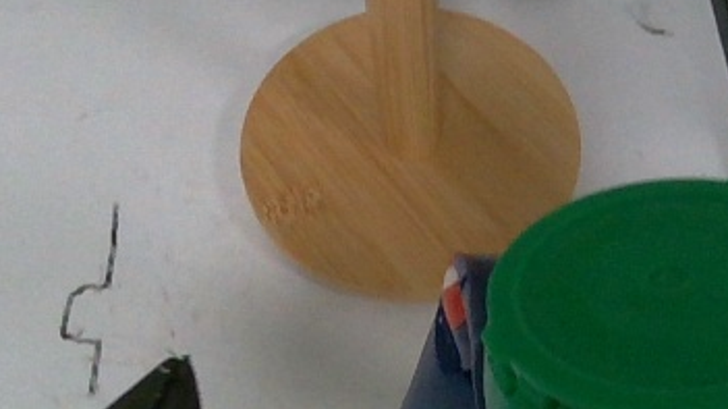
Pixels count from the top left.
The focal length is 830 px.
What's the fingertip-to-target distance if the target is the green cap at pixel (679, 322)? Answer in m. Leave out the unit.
0.043

